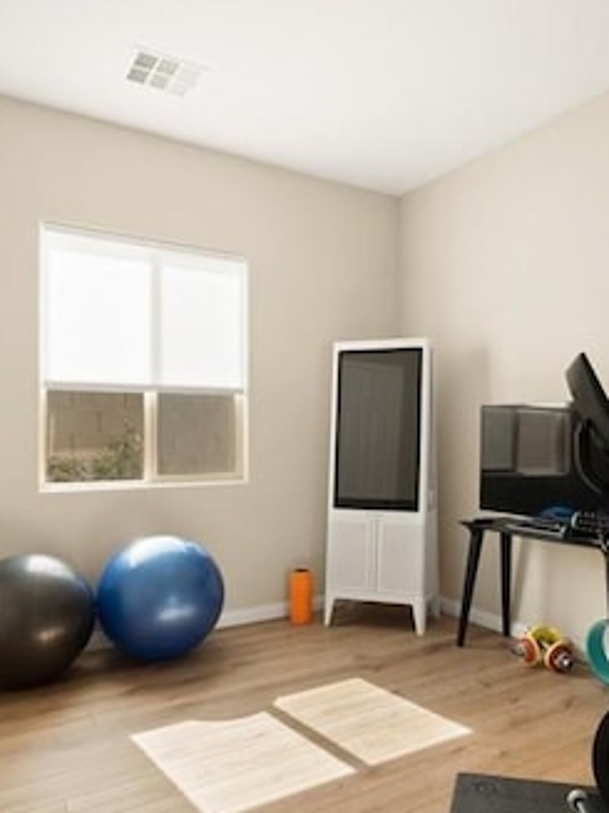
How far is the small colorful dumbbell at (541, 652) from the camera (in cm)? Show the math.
Edge pixels: (513, 643), (576, 656)
True size: about 34.3 cm
Apparent size = sqrt((576 - 513)^2 + (656 - 643)^2) = 64 px
Focal length: about 660 px
Depth = focal length * true size / apparent size = 660 * 34.3 / 64 = 353.7 cm
